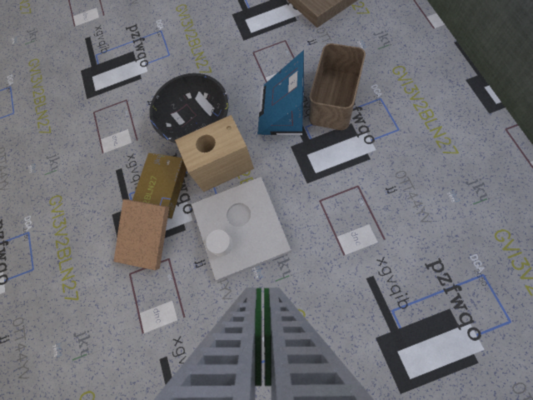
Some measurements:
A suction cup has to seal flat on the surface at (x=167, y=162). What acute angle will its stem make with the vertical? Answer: 0 degrees
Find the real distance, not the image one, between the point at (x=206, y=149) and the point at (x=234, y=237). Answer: 13.0 cm
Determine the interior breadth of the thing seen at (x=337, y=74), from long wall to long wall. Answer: 5.7 cm
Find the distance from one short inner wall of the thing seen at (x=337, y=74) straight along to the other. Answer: 10.0 cm
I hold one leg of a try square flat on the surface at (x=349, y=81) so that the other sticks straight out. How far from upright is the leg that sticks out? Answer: 0 degrees
